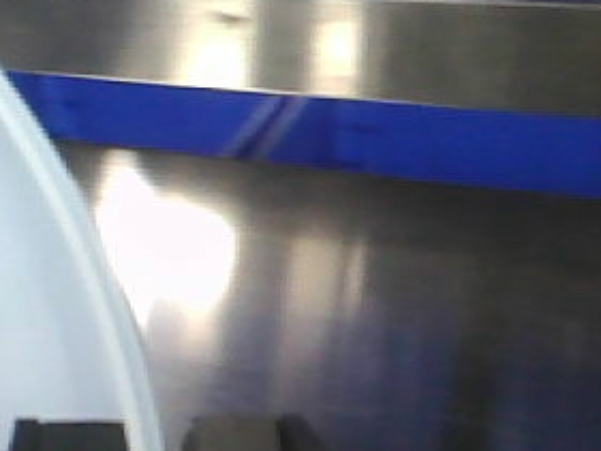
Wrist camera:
What's the front-to-back distance from pixel (43, 206) to pixel (351, 5), relative to the camera? Report lengths in mm.

408

Verify: pixel (16, 120) has smaller depth from the camera than pixel (125, 231). Return a boolean.

true

How far into the scene is pixel (199, 394), counting from the camera? Report lengths in mm.

435

Determine the distance from pixel (125, 231) to pixel (16, 120). Report lengths in mm.

424

What depth would a depth sensor at the camera report for pixel (456, 249)? Report lengths in mm.

526

How far is pixel (593, 214) from me, looking through this camera? Report lengths in mm.

553

How far apart are pixel (43, 206) and pixel (351, 5) in real space, point to point? Report lengths in mm.

426

